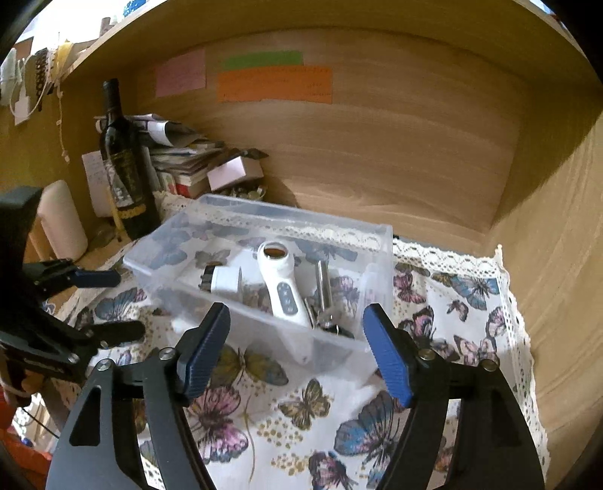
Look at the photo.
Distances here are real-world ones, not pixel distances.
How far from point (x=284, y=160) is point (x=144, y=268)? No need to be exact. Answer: about 29 cm
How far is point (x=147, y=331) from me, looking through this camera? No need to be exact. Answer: about 21 cm
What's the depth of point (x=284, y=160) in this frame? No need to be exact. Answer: about 38 cm
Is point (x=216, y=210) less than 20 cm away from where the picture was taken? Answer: no
